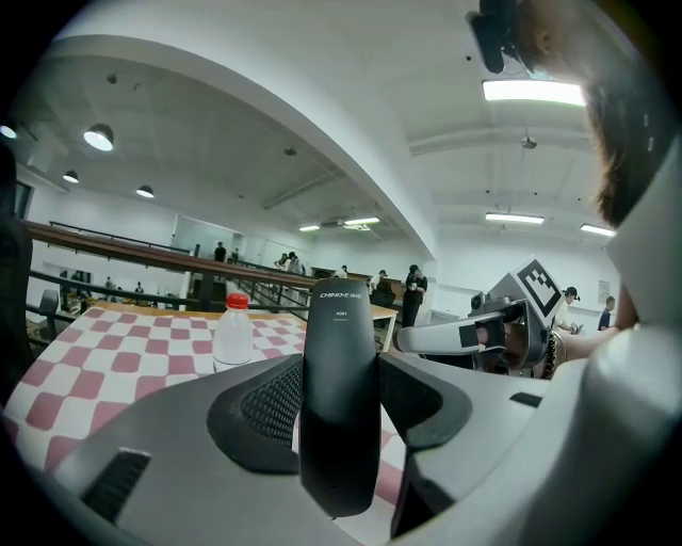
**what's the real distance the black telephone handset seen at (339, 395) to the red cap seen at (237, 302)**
As the crow flies, the black telephone handset seen at (339, 395) to the red cap seen at (237, 302) is 19.4 centimetres.

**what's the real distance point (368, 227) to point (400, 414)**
As the crow flies, point (368, 227) to point (400, 414) is 498.8 centimetres.

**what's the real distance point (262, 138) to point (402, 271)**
As the crow flies, point (262, 138) to point (402, 271) is 459.6 centimetres.

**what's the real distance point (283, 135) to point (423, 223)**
As the crow flies, point (283, 135) to point (423, 223) is 311.1 centimetres.

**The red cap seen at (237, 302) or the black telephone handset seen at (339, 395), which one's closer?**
Between the black telephone handset seen at (339, 395) and the red cap seen at (237, 302), the lens is nearest to the black telephone handset.

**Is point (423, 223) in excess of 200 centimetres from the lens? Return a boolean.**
True

